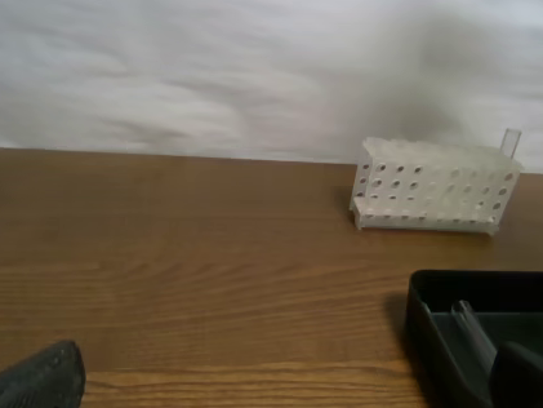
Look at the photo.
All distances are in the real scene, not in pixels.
**The spot at pixel (170, 93) from the spot at pixel (245, 183), distance? Roughly is fine.**
165 mm

**Which is at a greater distance from the camera, the spot at pixel (245, 183) or the spot at pixel (120, 315)?**
the spot at pixel (245, 183)

**Find which of the spot at pixel (114, 372) and the spot at pixel (528, 165) lies farther from the camera.**
the spot at pixel (528, 165)

**Depth comparison between the spot at pixel (30, 350) and the spot at pixel (396, 65): which is farther?**
the spot at pixel (396, 65)

**Camera distance of the spot at pixel (170, 93)? Roughly is fine.**
589 mm

**If I drew a straight line from the spot at pixel (30, 350) to the spot at pixel (528, 165), how long would it be? Roughly is fine.**
751 mm

